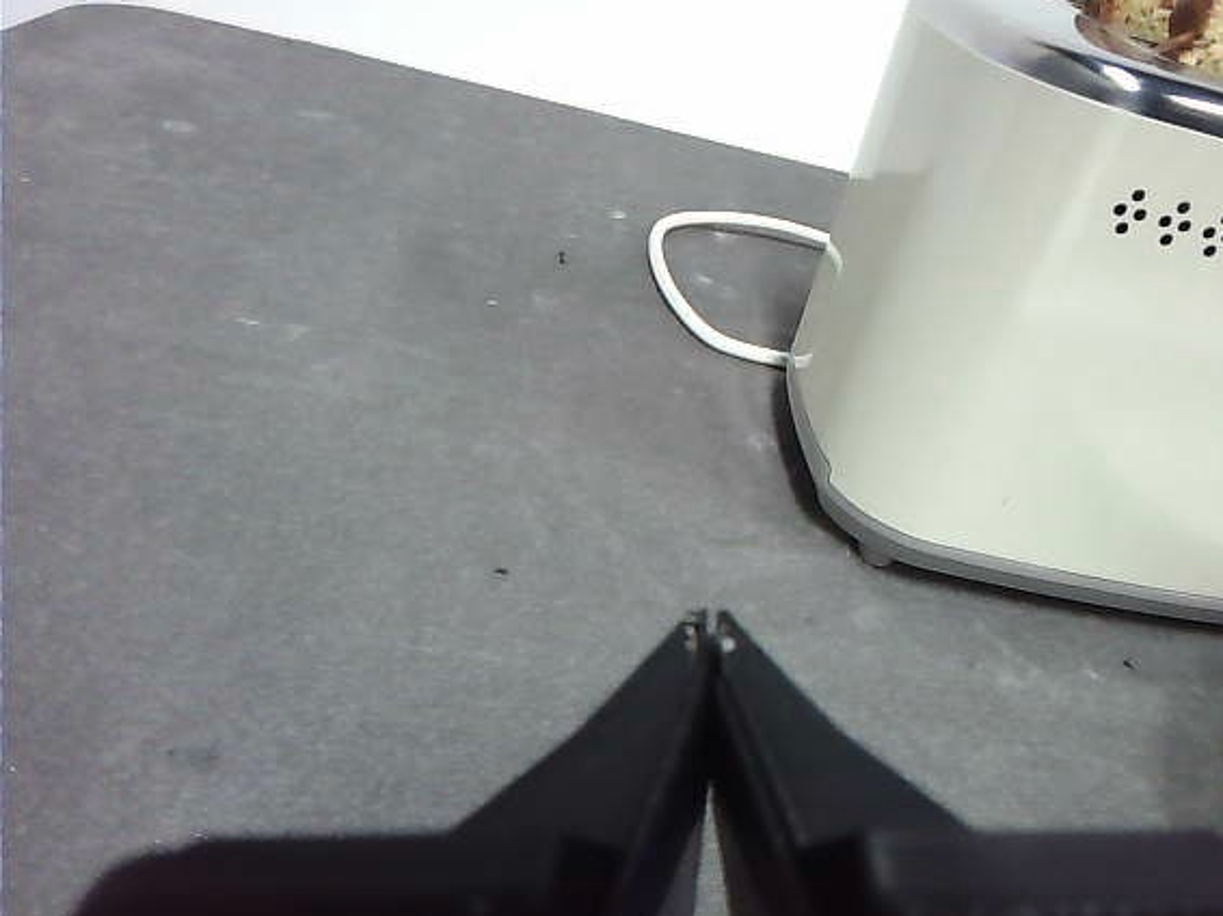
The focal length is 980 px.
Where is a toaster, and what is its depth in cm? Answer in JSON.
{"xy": [1087, 357], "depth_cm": 29.3}
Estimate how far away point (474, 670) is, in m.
0.27
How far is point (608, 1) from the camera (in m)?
0.71
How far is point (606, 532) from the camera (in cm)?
33.5
